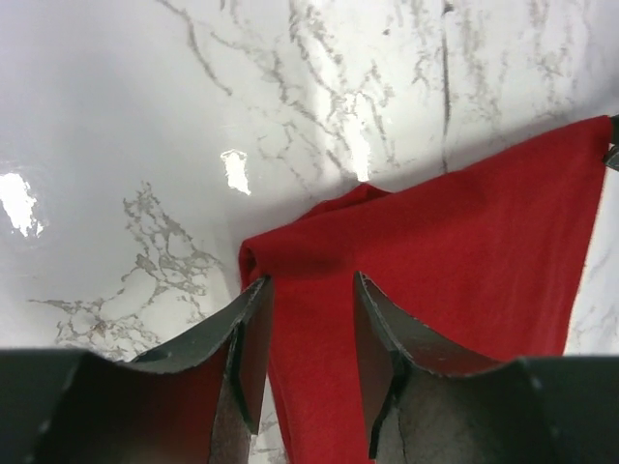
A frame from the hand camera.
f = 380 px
the red cloth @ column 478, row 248 forward distance from tips along the approach axis	44 millimeters.
the red cloth left/right of gripper	Right.
